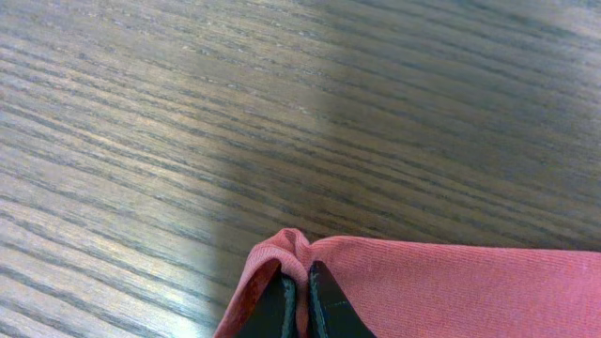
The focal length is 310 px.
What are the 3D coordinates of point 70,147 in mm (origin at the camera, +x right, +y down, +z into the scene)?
(-83, -8, 108)

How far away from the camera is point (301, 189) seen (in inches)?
3.97

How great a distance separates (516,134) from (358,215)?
0.186 feet

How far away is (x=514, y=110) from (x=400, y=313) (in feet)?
0.244

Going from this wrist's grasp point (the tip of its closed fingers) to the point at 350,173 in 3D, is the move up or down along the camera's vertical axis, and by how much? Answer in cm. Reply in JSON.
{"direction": "up", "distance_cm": 3.3}

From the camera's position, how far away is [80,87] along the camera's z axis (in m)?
0.110

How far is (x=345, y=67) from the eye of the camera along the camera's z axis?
0.103 meters

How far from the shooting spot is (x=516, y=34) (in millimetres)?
99

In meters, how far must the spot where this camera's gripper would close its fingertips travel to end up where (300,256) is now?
0.006

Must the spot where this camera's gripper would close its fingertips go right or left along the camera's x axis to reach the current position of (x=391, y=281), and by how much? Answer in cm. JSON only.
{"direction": "right", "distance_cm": 2.9}

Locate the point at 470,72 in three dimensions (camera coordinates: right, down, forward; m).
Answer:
(0.055, -0.032, 0.099)

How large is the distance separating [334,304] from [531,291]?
69 mm

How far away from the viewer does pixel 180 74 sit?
0.107 metres

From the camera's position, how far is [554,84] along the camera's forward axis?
97 mm

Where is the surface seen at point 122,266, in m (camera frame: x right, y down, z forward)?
(-0.062, 0.033, 0.104)

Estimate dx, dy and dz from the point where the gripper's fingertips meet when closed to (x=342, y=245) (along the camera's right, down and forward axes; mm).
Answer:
(13, -10, 1)

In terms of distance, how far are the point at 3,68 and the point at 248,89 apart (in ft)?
0.307

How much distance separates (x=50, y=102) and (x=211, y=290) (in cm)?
9.0

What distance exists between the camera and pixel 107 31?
0.362 feet

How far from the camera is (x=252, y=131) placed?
0.340 feet

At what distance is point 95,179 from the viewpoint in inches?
4.20
